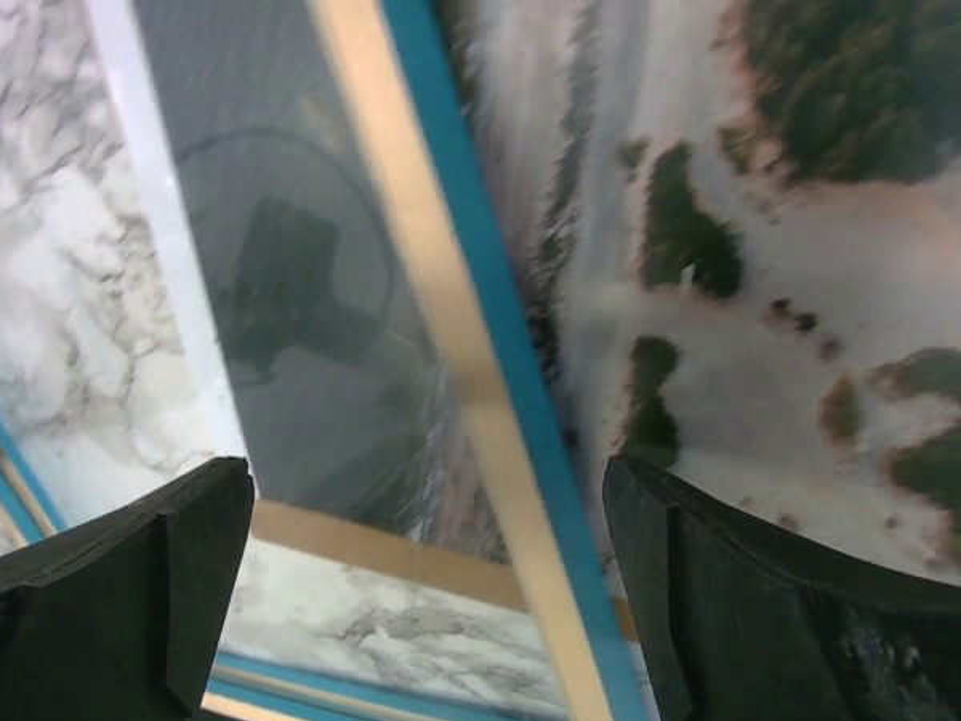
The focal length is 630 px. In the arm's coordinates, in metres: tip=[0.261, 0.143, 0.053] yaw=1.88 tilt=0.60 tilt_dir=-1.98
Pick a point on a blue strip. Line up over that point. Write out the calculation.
Blue strip: pixel (410, 23)
Going straight down, the gripper lands at: (474, 420)
Error right in the picture ≈ -0.016 m
Error up in the picture ≈ 0.093 m
Picture right, in the arm's axes = (cos(yaw), sin(yaw)) = (cos(1.88), sin(1.88)) = (-0.304, 0.953)
Picture up, in the arm's axes = (-sin(yaw), cos(yaw)) = (-0.953, -0.304)
Move = error right × picture right + error up × picture up = -0.016 × (-0.304, 0.953) + 0.093 × (-0.953, -0.304) = (-0.084, -0.044) m
Goal = tip + move = (0.261, 0.143) + (-0.084, -0.044) = (0.177, 0.099) m
Distance to move = √((-0.084)² + (-0.044)²) = 0.095 m
Lined up before moving (within 0.02 m)? 0.095 ≥ 0.02, so no
